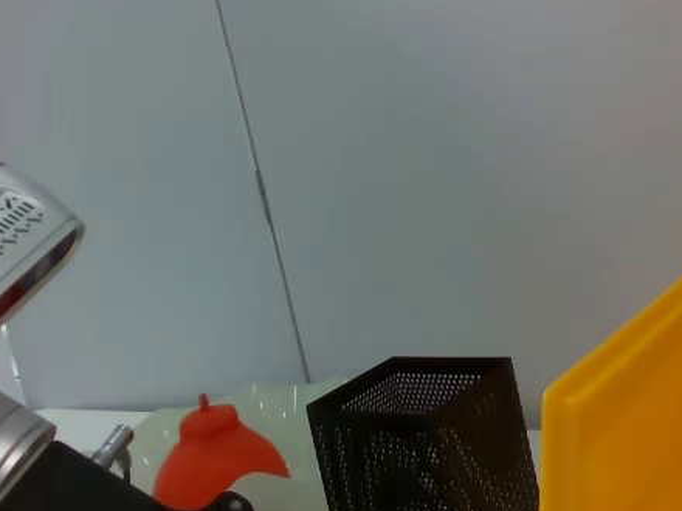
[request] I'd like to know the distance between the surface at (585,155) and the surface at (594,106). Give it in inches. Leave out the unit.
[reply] 1.3
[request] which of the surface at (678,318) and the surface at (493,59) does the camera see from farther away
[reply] surface at (493,59)
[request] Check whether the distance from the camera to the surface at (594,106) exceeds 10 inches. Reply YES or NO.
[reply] YES
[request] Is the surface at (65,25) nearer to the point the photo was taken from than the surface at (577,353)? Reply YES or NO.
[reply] NO
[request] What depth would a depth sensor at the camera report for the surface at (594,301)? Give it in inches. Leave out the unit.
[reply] 25.2
